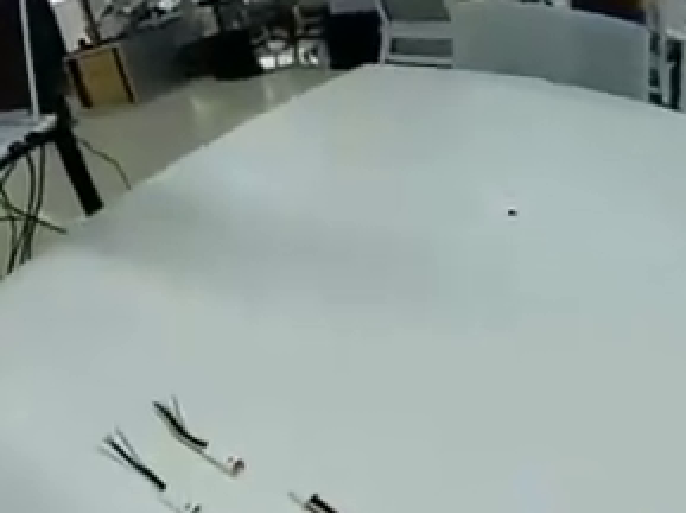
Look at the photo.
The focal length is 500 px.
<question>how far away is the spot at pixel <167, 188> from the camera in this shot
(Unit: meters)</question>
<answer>~0.671 m</answer>
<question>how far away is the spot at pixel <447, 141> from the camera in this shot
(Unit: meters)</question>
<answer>~0.686 m</answer>
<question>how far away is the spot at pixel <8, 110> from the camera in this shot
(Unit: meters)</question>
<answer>~0.575 m</answer>
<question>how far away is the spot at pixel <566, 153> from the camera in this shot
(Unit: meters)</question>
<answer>~0.634 m</answer>
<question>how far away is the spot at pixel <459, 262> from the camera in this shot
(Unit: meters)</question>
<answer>~0.444 m</answer>
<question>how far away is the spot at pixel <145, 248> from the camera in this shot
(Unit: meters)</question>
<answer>~0.533 m</answer>
